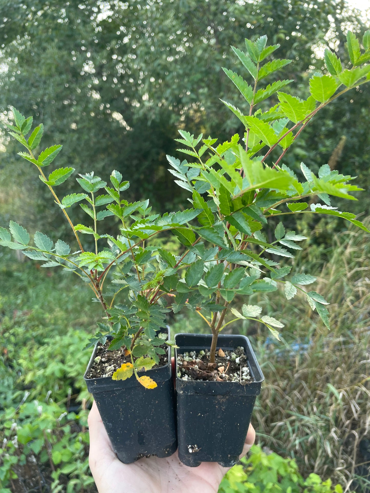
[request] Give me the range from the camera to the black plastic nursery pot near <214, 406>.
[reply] Roughly 28.3 cm
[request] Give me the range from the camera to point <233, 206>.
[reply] Roughly 21.9 cm
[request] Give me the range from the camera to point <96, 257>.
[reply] Roughly 22.6 cm
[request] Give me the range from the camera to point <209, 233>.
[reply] Roughly 21.5 cm
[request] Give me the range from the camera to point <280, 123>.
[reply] Roughly 23.4 cm
